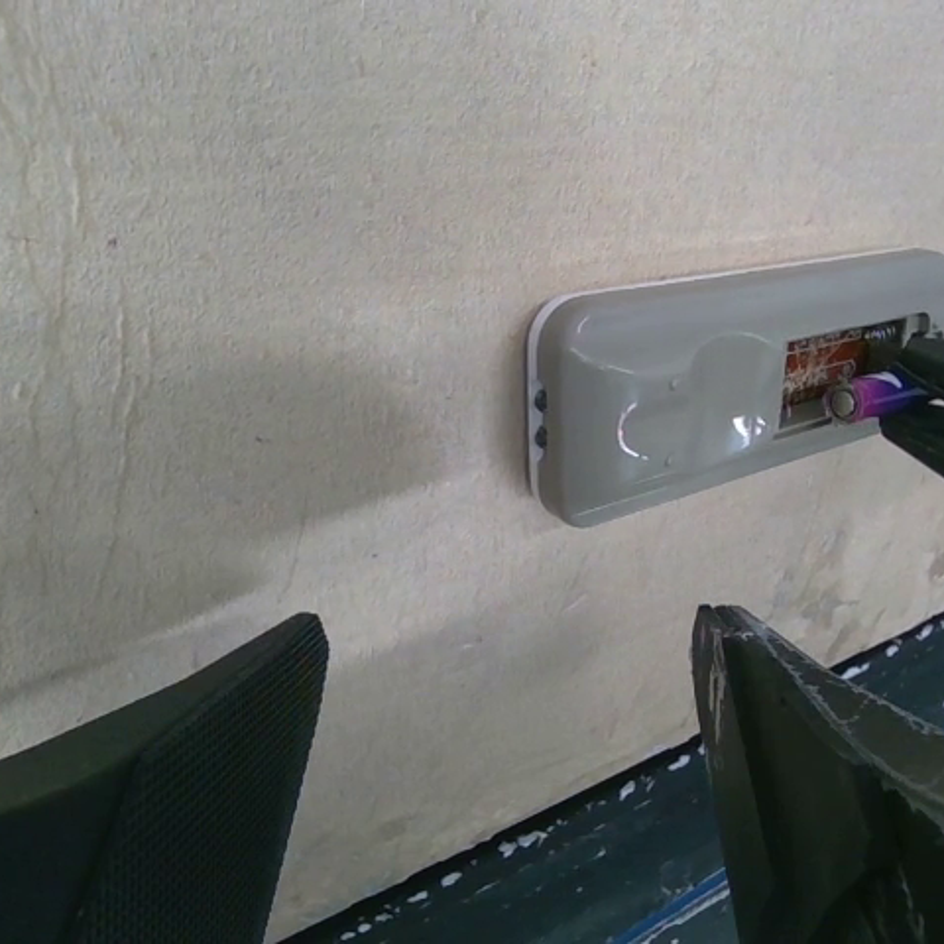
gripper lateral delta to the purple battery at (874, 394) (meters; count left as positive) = -0.079
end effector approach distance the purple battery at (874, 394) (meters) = 0.063
